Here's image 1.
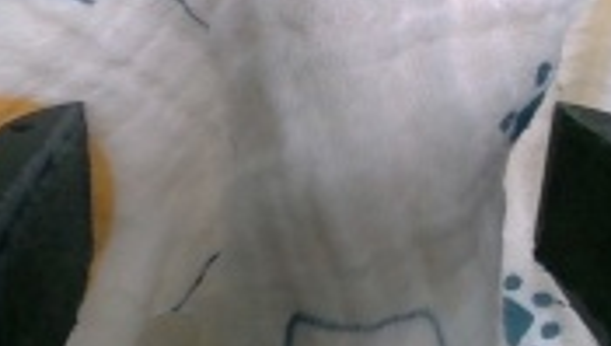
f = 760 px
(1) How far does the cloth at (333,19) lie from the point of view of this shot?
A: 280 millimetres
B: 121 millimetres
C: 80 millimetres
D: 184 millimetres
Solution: C: 80 millimetres
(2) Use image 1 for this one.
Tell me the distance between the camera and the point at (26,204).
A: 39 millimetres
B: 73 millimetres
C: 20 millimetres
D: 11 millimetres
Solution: B: 73 millimetres
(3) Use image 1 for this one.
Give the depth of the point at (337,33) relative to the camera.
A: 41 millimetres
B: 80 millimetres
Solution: B: 80 millimetres
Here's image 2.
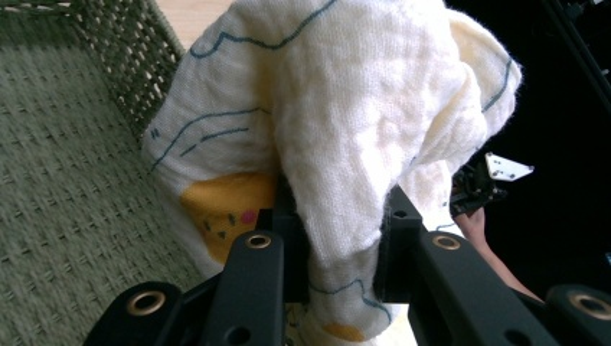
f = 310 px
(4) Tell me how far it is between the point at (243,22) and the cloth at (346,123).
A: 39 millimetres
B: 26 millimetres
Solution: A: 39 millimetres
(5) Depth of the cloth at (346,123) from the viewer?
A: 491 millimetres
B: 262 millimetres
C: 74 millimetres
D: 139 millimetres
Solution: C: 74 millimetres
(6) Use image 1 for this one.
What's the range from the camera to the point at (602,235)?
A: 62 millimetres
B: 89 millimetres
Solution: B: 89 millimetres
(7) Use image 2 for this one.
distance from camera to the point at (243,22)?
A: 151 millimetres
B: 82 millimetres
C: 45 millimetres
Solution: B: 82 millimetres
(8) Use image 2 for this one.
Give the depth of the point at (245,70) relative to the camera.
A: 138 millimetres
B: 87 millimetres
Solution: B: 87 millimetres
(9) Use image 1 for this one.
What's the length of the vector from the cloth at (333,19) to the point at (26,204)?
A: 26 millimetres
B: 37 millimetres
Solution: B: 37 millimetres
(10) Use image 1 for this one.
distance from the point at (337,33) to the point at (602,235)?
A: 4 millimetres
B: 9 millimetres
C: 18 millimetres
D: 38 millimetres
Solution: D: 38 millimetres
